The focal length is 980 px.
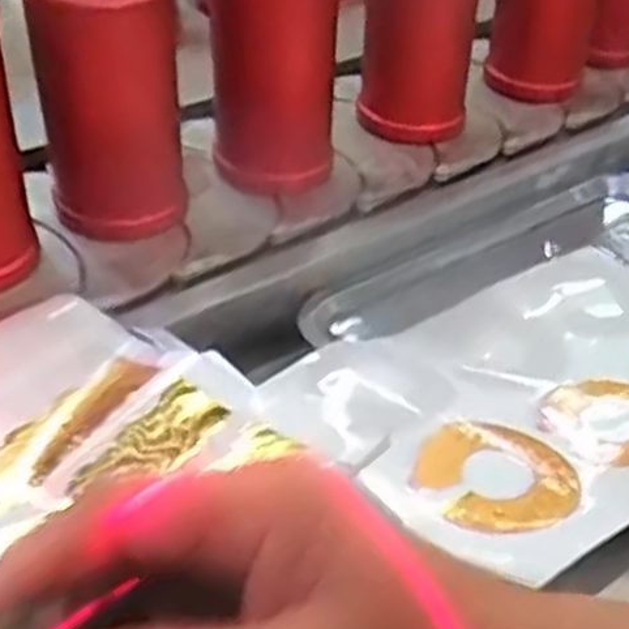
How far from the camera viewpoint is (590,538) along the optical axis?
0.48 metres

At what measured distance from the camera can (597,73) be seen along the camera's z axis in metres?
0.91

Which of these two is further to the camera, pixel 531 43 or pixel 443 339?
pixel 531 43

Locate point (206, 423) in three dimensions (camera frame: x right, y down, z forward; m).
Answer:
(-0.053, 0.055, 0.496)

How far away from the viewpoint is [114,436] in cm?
49.4

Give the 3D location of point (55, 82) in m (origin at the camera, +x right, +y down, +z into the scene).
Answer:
(-0.157, -0.140, 0.641)

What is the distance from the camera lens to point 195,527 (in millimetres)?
219

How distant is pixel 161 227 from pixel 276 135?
10.9 cm

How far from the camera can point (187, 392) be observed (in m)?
0.51

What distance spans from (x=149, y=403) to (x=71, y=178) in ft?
0.74

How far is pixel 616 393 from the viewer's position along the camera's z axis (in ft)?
1.92

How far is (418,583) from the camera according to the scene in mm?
217

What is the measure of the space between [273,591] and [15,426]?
324 mm

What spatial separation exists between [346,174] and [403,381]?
220 mm

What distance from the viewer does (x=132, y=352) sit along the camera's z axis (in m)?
0.54

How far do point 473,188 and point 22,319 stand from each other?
34.9 centimetres

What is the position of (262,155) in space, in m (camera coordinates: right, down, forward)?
(-0.036, -0.114, 0.734)

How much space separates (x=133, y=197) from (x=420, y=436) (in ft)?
0.85

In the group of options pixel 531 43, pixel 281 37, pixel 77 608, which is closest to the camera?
pixel 77 608

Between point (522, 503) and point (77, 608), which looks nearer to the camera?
point (77, 608)

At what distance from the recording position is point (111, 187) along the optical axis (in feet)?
2.21

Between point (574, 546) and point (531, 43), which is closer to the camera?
point (574, 546)

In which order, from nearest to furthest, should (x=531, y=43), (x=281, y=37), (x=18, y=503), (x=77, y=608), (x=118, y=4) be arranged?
(x=77, y=608) → (x=18, y=503) → (x=118, y=4) → (x=281, y=37) → (x=531, y=43)
